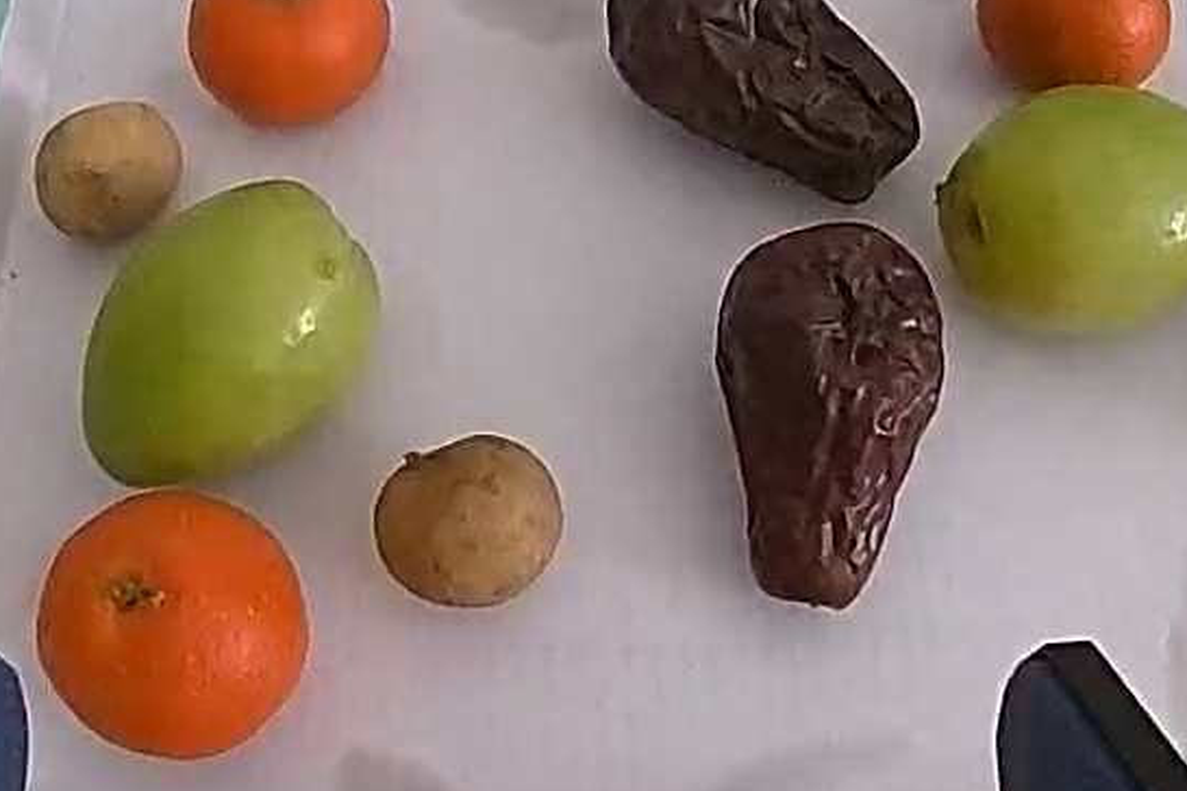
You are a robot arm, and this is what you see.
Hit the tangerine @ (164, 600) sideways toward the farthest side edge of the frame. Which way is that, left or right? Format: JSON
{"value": "right"}

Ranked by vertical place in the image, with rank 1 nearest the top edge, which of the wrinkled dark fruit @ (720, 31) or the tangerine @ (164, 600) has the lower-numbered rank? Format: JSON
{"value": "the wrinkled dark fruit"}

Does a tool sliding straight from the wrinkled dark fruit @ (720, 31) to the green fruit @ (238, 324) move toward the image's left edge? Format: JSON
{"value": "yes"}

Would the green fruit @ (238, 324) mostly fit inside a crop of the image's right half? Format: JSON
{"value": "no"}

